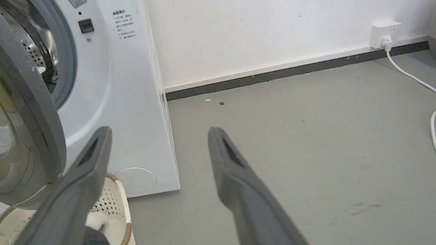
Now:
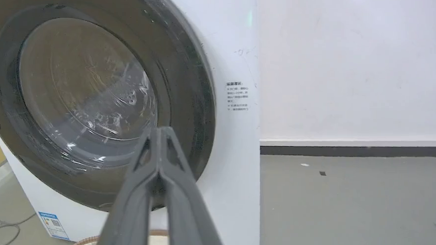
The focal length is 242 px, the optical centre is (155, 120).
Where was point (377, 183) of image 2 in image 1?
[262, 102]
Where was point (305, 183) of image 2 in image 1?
[210, 113]
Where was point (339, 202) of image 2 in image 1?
[236, 121]
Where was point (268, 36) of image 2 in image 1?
out of view
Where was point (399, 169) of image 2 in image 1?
[276, 89]
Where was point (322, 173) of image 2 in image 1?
[221, 103]
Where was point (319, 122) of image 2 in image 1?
[213, 61]
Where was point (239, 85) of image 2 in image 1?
[124, 13]
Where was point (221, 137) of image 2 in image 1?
[120, 67]
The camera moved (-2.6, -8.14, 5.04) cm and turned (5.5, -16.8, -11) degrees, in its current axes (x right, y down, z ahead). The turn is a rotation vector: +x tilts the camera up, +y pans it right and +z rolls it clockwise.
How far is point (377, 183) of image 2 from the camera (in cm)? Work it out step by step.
In image 1: (262, 102)
Lens distortion: too large to triangulate
Estimated depth ≈ 72.8 cm
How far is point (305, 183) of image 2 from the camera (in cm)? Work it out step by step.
In image 1: (210, 113)
Lens distortion: small
With the camera's turn undone = (210, 113) rotated by (-5.5, 16.8, 11) degrees = (291, 156)
Shift in y = 156 - 183 = -27 px
Pixels from centre = 156 - 120 = 36 px
Depth = (focal length * move down - pixels from centre * move ahead) / shift = (242 * (-8.14) - 36 * 5.04) / (-27) = (-1969.88 - 181.44) / (-27) = -2151.32 / (-27) = 79.7 cm
